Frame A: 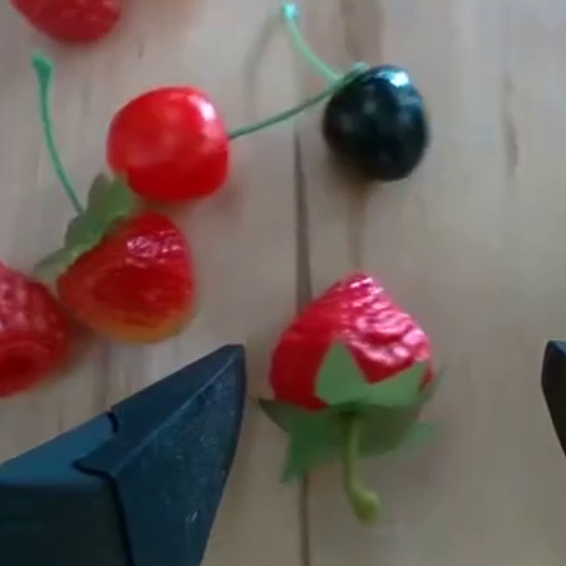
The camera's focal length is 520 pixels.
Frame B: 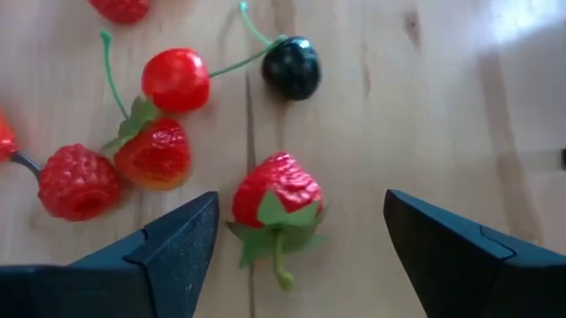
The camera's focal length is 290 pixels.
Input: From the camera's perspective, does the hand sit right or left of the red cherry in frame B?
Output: right
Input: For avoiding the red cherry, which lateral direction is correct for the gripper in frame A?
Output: right
